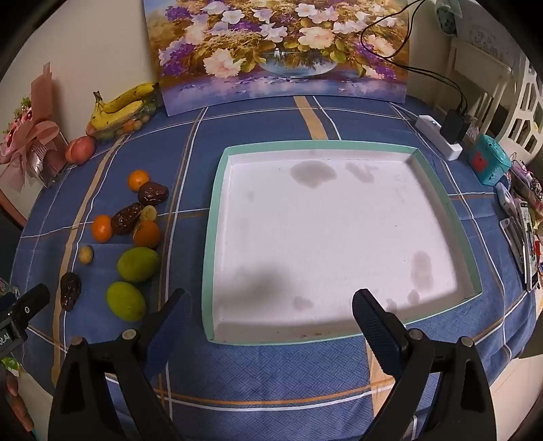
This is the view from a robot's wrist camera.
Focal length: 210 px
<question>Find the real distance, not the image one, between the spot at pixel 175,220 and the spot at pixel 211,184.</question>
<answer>I get 6.8 cm.</answer>
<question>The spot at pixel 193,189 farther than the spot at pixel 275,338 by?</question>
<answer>Looks like 9.4 cm.</answer>
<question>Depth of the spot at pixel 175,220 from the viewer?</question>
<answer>The depth is 24.1 cm.</answer>
